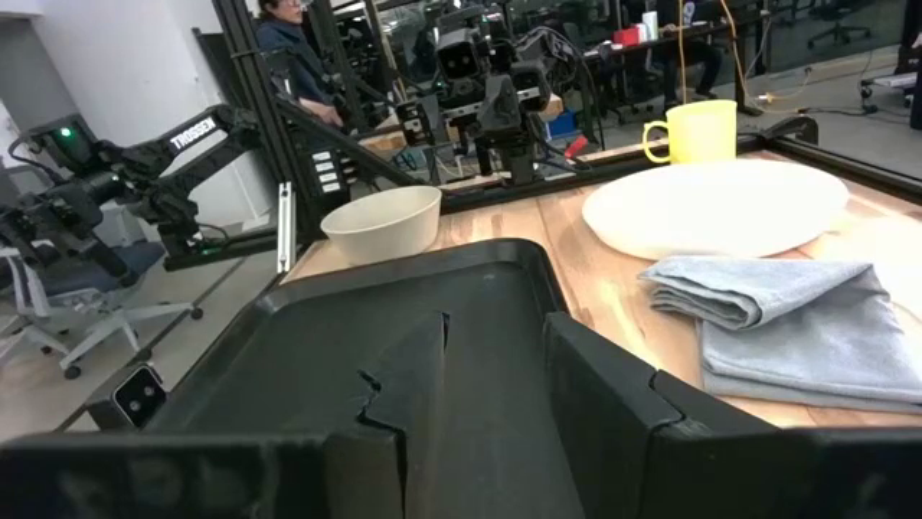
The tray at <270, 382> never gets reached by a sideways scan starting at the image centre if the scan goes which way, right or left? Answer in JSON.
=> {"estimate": "right"}
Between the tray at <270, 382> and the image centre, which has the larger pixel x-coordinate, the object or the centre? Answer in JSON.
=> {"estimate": "the centre"}
